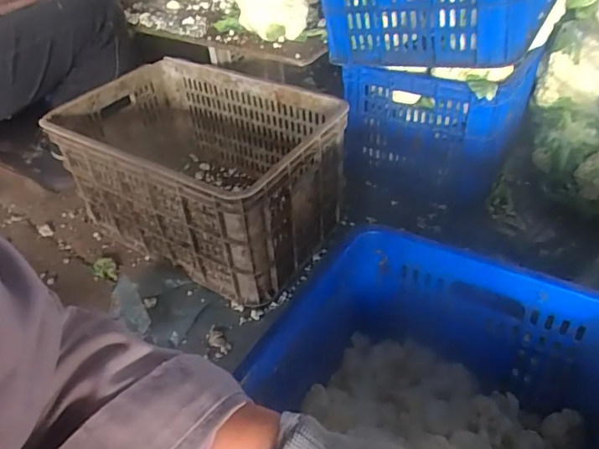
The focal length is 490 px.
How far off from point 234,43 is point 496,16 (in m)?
0.47

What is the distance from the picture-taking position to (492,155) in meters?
0.97

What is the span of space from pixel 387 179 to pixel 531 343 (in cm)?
57.9

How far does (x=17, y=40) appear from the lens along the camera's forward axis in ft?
3.09

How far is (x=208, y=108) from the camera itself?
3.797 feet

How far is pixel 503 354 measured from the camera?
635 mm

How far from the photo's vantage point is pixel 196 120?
121.0 cm

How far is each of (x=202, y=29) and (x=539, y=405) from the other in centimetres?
88.8

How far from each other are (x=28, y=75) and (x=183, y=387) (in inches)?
35.14

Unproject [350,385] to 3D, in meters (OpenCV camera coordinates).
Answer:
(0.068, 0.214, 0.653)

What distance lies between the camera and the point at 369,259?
0.66 m

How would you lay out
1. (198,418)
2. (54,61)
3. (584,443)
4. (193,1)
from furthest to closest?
(193,1), (54,61), (584,443), (198,418)

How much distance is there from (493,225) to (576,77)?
34.8 centimetres

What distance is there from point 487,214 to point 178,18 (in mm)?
769

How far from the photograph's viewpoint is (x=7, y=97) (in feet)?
3.25

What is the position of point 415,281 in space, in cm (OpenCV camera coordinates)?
(15.3, 7.5, 65.0)

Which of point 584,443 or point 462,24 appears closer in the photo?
point 584,443

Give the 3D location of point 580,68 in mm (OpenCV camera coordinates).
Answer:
(566, -314, 989)

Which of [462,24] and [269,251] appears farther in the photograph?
[269,251]

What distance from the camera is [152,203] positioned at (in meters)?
0.89

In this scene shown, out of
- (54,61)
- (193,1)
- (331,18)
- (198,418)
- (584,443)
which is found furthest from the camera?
(193,1)

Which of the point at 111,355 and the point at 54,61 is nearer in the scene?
the point at 111,355

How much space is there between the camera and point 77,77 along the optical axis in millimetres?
1057
